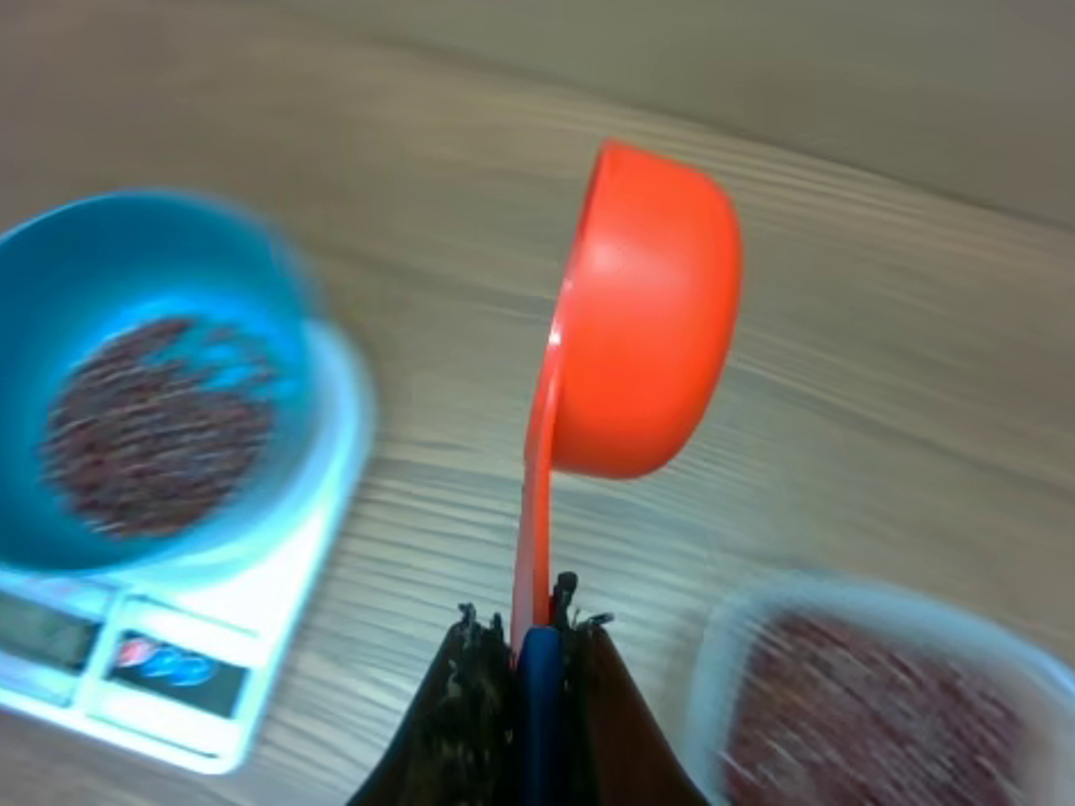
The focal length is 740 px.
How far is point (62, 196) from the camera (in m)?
0.448
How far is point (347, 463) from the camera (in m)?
0.367
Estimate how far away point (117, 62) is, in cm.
48.8
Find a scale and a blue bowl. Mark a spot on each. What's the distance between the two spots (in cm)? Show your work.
Scale: at (130, 654), depth ≈ 33.5 cm
Blue bowl: at (130, 258), depth ≈ 35.0 cm
Difference across the image ≈ 18.4 cm
Depth difference = 35.0 - 33.5 = 1.5 cm
Straight-line distance = sqrt(difference across the image^2 + depth difference^2) = sqrt(18.4^2 + 1.5^2) = 18.5 cm
